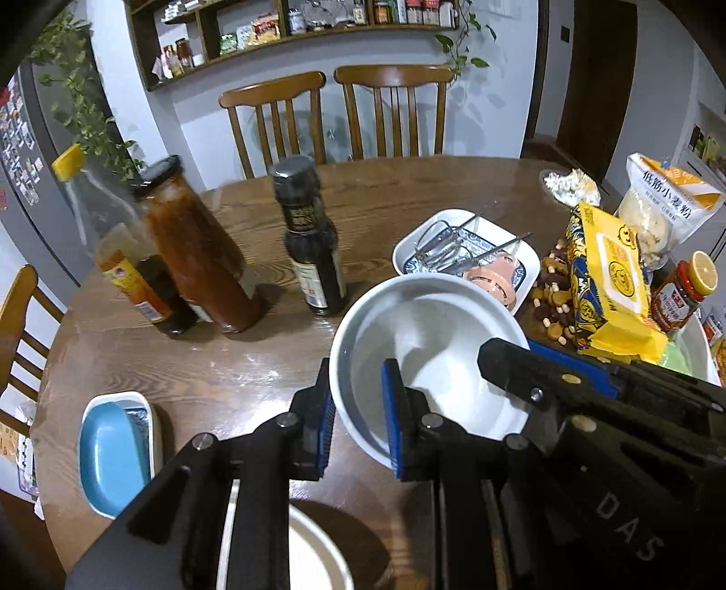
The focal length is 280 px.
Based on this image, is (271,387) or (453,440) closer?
(453,440)

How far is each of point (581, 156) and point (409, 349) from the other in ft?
11.225

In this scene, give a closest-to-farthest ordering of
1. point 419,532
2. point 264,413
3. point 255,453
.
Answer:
point 255,453, point 419,532, point 264,413

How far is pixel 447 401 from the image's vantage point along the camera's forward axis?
4.91 inches

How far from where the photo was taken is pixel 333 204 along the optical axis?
1.311 ft

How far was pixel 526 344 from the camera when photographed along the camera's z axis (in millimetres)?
103

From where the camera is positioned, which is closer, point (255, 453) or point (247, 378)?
point (255, 453)

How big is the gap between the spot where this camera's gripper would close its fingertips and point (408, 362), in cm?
2.2

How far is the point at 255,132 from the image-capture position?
0.983 meters

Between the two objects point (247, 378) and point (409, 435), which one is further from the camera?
point (247, 378)

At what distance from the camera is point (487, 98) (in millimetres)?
980

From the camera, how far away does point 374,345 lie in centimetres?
12.0

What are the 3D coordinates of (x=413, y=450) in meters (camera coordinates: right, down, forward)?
(0.014, 0.043, 0.070)

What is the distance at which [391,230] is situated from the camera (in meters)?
0.353

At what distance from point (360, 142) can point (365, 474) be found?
107.5 centimetres

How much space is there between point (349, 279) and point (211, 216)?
162mm

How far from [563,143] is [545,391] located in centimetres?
359.6

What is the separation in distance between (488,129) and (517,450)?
4.935 feet

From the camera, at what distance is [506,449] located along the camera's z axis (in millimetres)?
63

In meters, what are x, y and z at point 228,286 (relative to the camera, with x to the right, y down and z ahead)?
(-0.122, -0.009, 0.227)

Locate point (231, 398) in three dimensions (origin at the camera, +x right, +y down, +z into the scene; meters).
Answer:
(-0.127, 0.097, 0.233)

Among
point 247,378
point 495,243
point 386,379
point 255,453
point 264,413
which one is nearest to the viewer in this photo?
point 255,453

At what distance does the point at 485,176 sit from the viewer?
0.428 meters

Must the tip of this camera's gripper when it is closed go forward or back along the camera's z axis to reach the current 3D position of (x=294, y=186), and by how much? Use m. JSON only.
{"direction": "forward", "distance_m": 0.039}

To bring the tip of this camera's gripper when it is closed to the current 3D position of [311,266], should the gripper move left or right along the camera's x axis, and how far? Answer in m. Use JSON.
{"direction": "left", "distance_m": 0.042}

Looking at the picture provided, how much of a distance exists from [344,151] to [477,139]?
682 millimetres

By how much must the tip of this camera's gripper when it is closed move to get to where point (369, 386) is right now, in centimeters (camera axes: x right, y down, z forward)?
(0.2, 0.4, -1.5)
